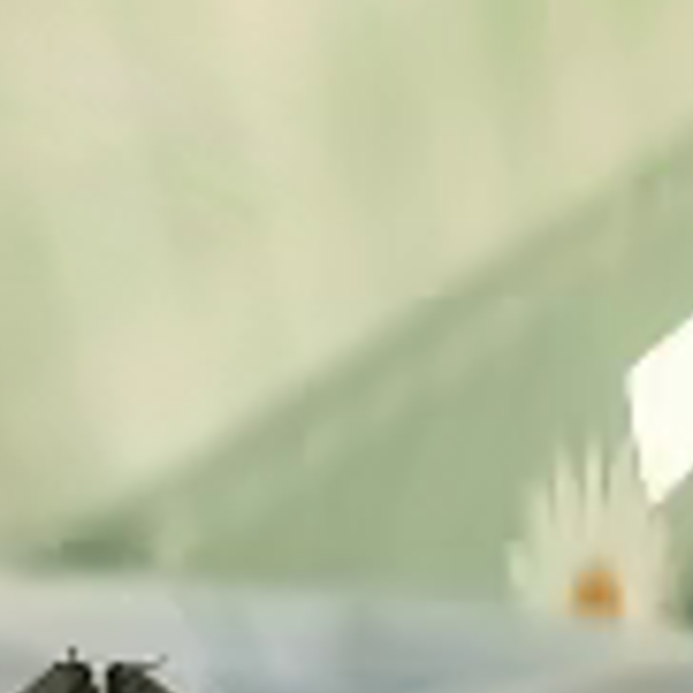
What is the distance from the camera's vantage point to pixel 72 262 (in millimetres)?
461

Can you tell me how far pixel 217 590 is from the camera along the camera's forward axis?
0.51 m

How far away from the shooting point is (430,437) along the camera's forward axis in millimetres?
584

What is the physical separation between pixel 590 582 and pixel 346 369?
15.7 cm

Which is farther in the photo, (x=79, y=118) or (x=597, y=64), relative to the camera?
(x=597, y=64)

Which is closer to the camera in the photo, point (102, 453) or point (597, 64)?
point (102, 453)

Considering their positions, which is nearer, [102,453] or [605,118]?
[102,453]

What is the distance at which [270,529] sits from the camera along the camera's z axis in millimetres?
524

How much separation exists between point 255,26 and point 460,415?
0.497 ft

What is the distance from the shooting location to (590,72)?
0.65 meters

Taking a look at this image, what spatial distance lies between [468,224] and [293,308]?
0.09 meters

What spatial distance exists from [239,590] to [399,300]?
0.11m

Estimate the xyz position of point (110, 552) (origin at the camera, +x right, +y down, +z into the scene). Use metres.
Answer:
(-0.061, 0.054, 0.474)

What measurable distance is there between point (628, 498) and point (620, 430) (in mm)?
26

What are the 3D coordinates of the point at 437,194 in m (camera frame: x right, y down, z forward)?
(0.028, -0.048, 0.584)

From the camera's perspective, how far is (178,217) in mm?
492

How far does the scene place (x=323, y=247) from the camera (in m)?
0.54

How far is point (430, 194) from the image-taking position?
0.58 metres

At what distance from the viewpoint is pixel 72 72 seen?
0.46 m

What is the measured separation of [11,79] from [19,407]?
0.08 meters

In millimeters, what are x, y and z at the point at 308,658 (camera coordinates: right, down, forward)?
(-11, 91, 534)
